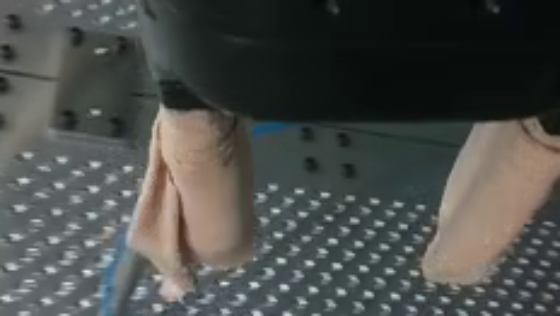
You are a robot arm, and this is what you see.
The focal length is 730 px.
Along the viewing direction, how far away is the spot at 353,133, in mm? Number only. 575
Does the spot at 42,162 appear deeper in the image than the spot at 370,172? No.
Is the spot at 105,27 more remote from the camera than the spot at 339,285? Yes.
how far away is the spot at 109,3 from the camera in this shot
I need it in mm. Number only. 575
